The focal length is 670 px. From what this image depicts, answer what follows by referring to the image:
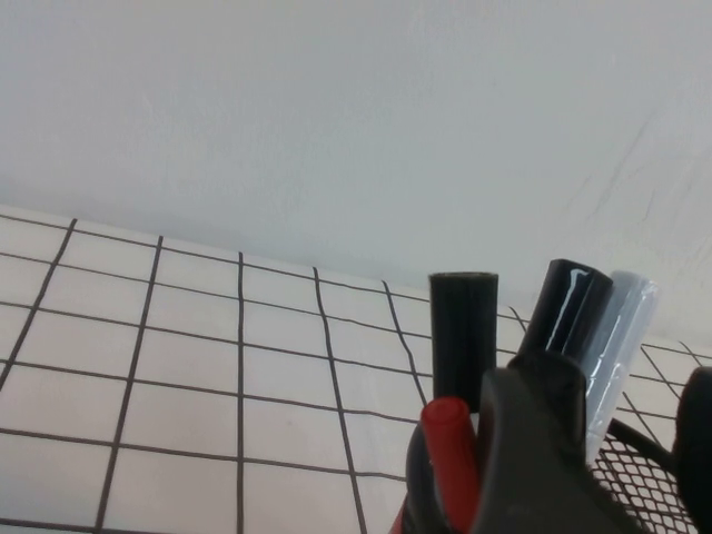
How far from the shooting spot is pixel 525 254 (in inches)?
18.20

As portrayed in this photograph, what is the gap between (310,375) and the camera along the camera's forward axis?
1.117 ft

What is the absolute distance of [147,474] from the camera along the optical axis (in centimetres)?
25.6

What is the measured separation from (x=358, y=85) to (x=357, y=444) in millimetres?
202

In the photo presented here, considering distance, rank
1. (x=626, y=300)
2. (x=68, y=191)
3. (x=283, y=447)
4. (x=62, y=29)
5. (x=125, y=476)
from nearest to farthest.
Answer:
(x=626, y=300)
(x=125, y=476)
(x=283, y=447)
(x=62, y=29)
(x=68, y=191)

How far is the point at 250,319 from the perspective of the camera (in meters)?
0.370

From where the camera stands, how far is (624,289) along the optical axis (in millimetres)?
179

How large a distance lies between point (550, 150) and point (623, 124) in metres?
0.047

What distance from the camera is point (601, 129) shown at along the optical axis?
1.380 ft

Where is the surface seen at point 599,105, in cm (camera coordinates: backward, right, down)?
(-41.2, 15.2, -10.4)

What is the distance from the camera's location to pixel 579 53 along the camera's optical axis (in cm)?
39.2

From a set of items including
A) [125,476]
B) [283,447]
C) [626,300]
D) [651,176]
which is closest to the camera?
[626,300]

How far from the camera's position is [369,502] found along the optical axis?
0.276 metres

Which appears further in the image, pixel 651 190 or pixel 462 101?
pixel 651 190

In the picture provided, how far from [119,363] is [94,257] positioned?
95mm

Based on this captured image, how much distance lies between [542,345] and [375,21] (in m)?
0.249

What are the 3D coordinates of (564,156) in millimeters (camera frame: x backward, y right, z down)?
(-427, 136, -76)

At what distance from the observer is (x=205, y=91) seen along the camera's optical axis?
37.7 centimetres

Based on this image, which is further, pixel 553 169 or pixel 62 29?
pixel 553 169

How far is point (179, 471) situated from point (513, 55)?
286mm

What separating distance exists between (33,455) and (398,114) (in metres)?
0.263

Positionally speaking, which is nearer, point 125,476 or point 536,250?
point 125,476

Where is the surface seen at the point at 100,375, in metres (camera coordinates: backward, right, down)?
(-0.298, -0.109, 0.044)
